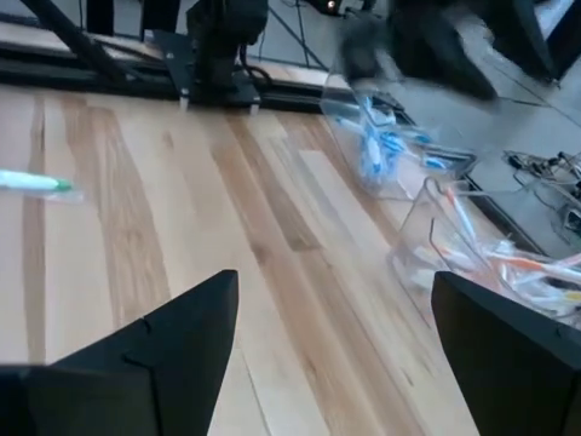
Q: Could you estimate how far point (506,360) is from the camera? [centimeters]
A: 7.3 cm
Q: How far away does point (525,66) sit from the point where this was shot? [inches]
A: 10.5 in
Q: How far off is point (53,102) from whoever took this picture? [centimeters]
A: 47.2 cm
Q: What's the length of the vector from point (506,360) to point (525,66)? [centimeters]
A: 26.5 cm
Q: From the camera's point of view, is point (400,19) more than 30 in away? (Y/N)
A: N
